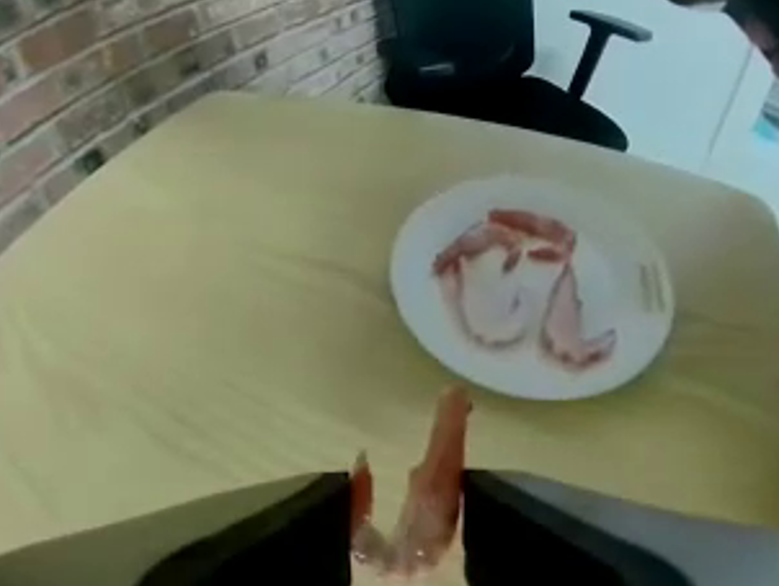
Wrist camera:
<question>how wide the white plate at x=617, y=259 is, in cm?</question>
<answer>15.1</answer>
